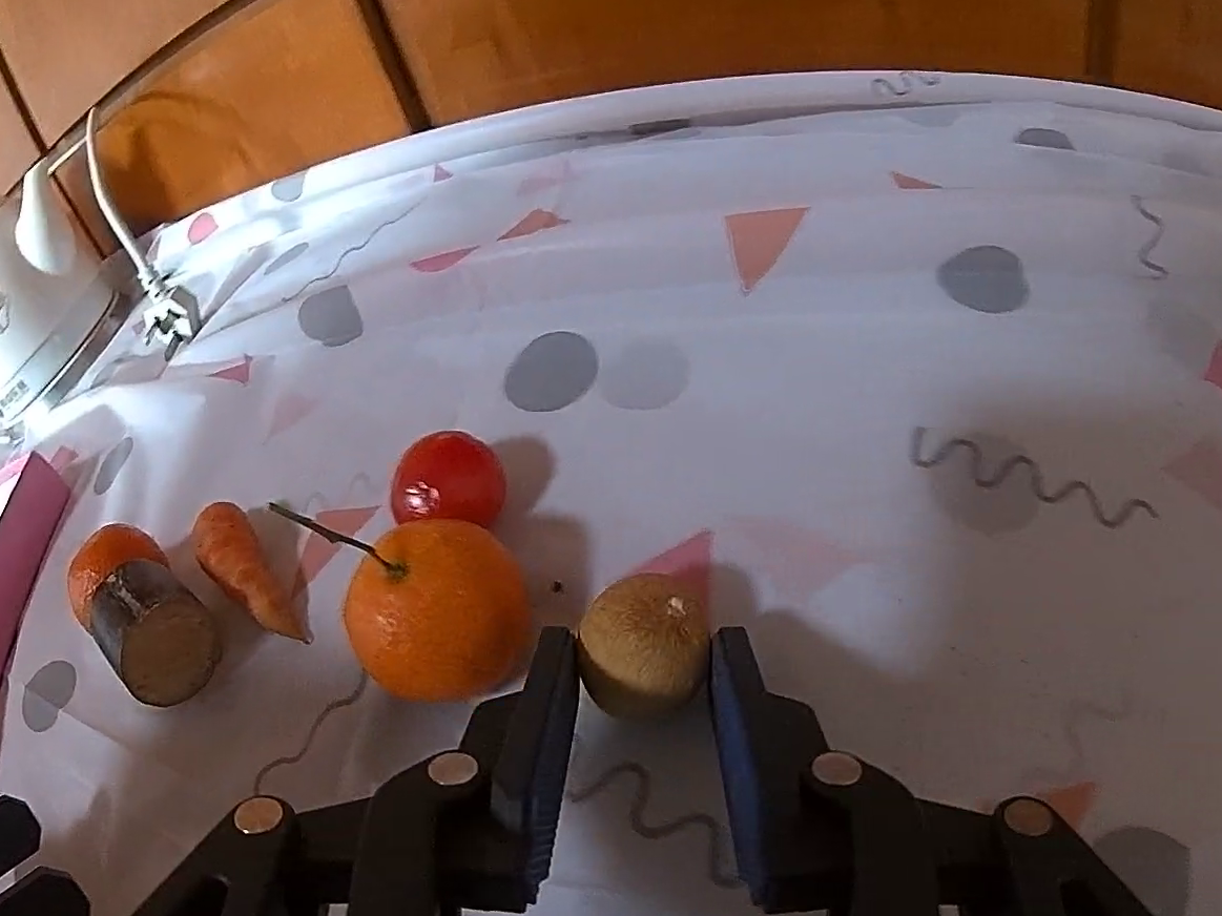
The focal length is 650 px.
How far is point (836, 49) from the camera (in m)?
0.26
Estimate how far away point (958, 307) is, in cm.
17.3
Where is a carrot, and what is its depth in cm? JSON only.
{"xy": [226, 543], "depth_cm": 15.8}
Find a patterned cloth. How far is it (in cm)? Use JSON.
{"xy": [1067, 429], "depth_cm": 14.3}
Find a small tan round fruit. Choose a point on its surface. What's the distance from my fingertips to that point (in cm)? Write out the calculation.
Where the fingertips would meet: pixel (646, 650), depth ≈ 12.9 cm
Small tan round fruit: pixel (641, 628), depth ≈ 11.1 cm
Ahead = object depth - fingertip depth = 11.1 - 12.9 = -1.8 cm
Right of the fingertips ≈ -0.1 cm
Down from the fingertips ≈ -0.9 cm
Distance = √(ahead² + right² + down²) = √((-1.8)² + (-0.1)² + (-0.9)²) = 2.0 cm
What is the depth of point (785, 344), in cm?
18.2
